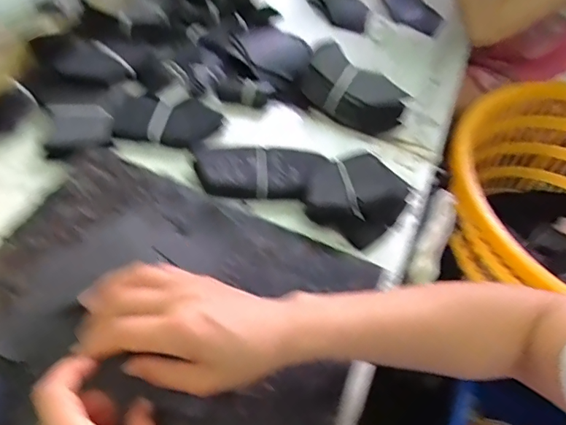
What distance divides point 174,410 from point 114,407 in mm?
50

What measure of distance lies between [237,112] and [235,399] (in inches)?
15.38

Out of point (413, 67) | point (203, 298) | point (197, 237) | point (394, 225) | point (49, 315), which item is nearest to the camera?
point (203, 298)

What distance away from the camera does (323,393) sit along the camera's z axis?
404 millimetres

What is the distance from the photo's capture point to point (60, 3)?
1.999 feet

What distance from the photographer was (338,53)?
0.665 meters

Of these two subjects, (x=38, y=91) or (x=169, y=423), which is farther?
(x=38, y=91)

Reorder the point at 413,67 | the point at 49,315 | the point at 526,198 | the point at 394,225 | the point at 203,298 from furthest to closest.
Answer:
the point at 526,198, the point at 413,67, the point at 394,225, the point at 49,315, the point at 203,298

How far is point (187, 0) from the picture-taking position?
2.461 ft

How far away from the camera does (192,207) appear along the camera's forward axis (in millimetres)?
494

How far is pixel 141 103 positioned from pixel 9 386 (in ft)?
1.183

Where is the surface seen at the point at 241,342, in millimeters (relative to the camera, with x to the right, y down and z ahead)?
(-29, 89, 325)

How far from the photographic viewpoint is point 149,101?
0.594m

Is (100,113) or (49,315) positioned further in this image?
(100,113)

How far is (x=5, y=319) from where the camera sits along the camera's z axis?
399 millimetres

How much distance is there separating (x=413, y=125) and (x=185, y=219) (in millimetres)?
368

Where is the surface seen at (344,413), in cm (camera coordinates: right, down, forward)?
(5.3, 17.3, 40.6)

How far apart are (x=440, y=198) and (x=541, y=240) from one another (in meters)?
0.393

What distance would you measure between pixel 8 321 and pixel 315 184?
319 millimetres

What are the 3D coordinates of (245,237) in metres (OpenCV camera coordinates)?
(-0.039, 0.026, 0.490)

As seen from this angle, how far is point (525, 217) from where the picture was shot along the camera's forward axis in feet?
3.128

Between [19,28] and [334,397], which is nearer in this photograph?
[334,397]

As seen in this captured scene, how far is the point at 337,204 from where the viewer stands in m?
0.493
